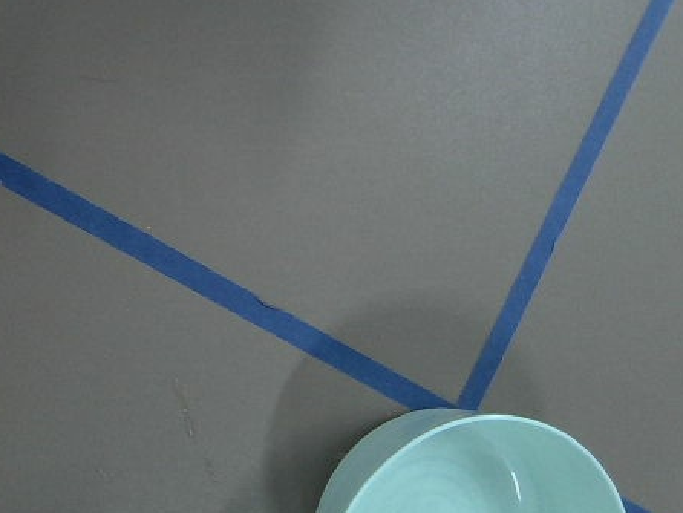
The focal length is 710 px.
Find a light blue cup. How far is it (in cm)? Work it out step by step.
Pixel: (440, 483)
Edges: (328, 482), (611, 482)
Size in the image = 611 - 328 = 283 px
Actual size ≈ 10.2 cm
Depth = focal length × actual size / size in the image = 710 × 10.2 / 283 = 25.6 cm
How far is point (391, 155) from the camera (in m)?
0.284
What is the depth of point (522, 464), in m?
0.278
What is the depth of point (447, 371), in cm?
28.9
